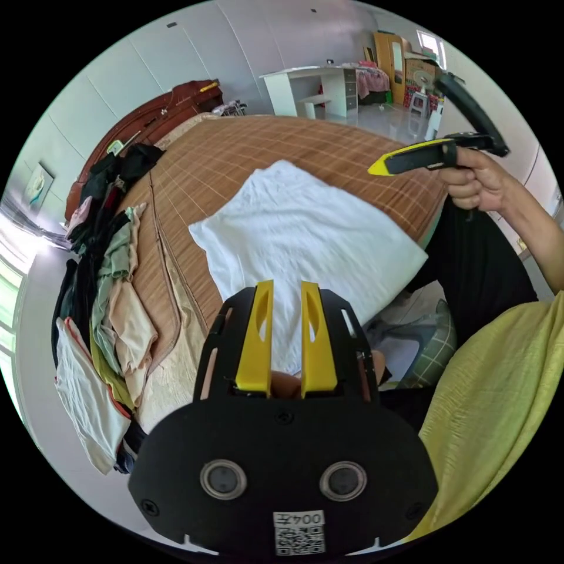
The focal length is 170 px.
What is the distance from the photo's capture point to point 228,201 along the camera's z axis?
0.434 metres

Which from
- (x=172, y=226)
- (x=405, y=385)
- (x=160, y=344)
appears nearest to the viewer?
(x=405, y=385)

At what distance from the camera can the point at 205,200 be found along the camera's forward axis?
0.467 m

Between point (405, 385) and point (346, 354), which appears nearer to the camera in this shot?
point (346, 354)

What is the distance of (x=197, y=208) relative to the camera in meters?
0.461

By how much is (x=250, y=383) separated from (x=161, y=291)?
45.4 cm

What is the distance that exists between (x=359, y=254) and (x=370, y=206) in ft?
0.414

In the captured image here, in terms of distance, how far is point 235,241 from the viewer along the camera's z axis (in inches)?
13.83

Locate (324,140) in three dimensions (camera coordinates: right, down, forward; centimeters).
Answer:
(14.4, -53.1, 44.9)

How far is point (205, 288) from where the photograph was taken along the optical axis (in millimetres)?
344

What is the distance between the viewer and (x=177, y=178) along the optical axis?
2.013ft

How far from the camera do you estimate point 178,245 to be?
1.389 ft

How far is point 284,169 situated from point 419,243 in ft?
1.259

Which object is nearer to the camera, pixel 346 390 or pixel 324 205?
pixel 346 390

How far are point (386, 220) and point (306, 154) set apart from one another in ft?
1.237

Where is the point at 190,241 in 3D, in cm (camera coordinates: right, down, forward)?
(-26.4, -13.1, 41.4)

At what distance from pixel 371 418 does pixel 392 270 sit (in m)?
0.233

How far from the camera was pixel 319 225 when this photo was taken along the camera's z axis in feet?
0.983

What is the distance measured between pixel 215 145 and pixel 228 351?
1028 millimetres

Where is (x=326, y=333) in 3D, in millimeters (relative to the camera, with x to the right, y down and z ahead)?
(22, 23, 82)

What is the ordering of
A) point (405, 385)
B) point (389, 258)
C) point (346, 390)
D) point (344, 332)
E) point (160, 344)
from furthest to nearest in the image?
point (160, 344) → point (405, 385) → point (389, 258) → point (344, 332) → point (346, 390)

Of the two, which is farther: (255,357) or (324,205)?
(324,205)

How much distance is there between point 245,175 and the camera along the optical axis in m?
0.461
